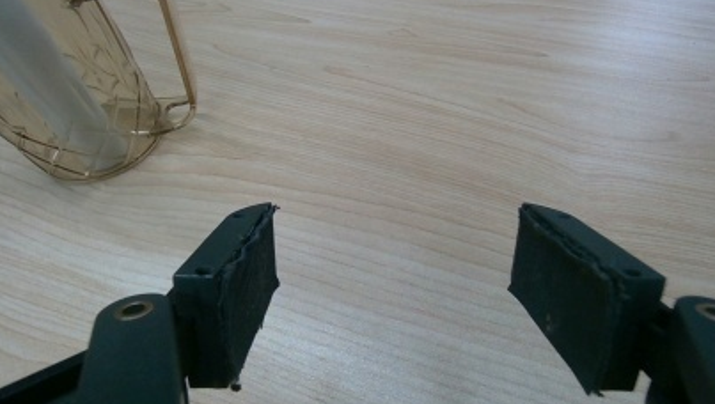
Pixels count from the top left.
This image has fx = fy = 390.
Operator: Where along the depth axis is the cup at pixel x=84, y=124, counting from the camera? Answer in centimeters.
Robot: 18.8 cm
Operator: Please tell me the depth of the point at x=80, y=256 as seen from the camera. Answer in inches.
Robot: 7.3 in
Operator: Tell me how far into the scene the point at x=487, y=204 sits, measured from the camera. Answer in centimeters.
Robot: 19.2 cm
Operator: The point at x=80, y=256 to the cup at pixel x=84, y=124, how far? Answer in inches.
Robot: 2.5 in
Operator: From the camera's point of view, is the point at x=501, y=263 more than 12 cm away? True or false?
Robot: true
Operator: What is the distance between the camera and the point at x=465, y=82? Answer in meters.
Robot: 0.248 m
